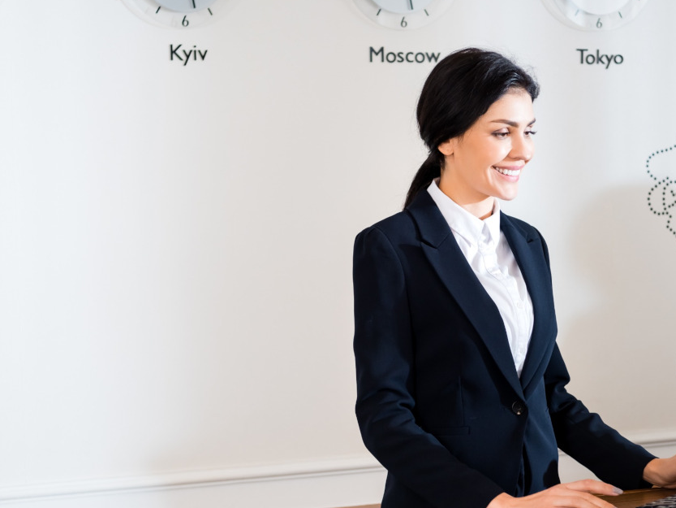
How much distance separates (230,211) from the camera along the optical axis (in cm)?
302

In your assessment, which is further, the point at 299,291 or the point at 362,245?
the point at 299,291

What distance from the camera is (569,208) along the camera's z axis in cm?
328

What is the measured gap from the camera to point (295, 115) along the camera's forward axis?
3063 mm

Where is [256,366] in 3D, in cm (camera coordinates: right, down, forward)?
(-27, 37, 304)

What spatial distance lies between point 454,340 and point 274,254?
1374 mm

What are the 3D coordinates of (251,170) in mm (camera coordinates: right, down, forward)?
(-283, -273, 3035)

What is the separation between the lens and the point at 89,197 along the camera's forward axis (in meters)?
2.93

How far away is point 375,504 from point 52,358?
1178mm

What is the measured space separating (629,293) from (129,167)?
182cm

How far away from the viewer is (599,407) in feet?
10.9

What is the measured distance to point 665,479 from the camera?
1.73 metres

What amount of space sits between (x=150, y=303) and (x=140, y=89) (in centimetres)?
68

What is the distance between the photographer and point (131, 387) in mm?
2960

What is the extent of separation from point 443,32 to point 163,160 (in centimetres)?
105

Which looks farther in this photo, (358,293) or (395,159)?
(395,159)

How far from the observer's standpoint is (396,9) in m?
3.11

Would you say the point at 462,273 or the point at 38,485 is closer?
the point at 462,273

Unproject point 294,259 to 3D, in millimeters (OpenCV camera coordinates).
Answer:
(-142, 19, 3068)

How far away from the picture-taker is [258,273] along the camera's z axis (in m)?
3.05

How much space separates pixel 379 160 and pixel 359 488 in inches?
44.3
